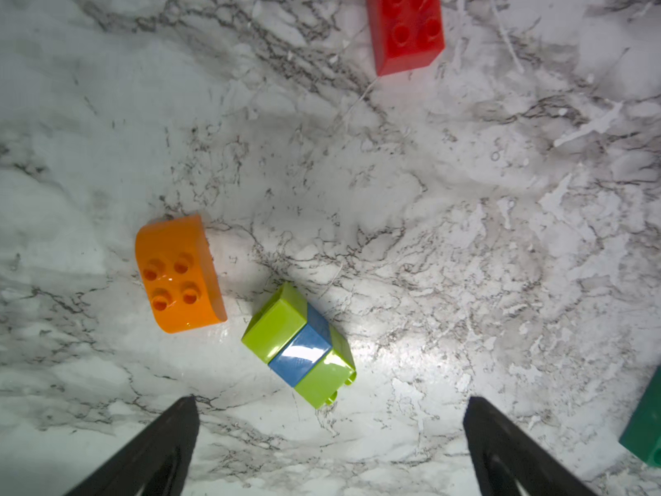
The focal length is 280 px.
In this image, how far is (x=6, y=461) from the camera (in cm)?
17.2

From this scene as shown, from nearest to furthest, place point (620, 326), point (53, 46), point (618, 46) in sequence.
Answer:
point (53, 46)
point (618, 46)
point (620, 326)

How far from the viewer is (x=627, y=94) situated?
0.172 metres

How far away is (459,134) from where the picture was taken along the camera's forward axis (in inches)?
6.57

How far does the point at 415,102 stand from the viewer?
0.530 ft

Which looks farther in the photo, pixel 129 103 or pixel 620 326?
pixel 620 326

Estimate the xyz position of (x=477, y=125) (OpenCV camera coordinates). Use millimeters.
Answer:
(87, -68, 167)

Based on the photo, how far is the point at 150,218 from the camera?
0.158 meters

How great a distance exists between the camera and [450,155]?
0.168 metres

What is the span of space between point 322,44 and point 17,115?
165 millimetres

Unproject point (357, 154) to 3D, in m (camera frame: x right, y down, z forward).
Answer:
(0.016, -0.051, 0.163)

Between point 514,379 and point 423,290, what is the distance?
0.308ft

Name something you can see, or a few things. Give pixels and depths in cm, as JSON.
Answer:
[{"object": "lime-blue-lime stem", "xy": [298, 345], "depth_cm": 14.2}, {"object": "orange rounded brick", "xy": [178, 275], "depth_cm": 14.5}]

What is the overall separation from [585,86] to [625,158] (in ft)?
0.169

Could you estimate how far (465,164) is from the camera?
17.0 cm

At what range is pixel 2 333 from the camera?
0.160 metres

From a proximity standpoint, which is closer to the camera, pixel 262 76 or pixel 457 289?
pixel 262 76

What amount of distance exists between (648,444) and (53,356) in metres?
0.403
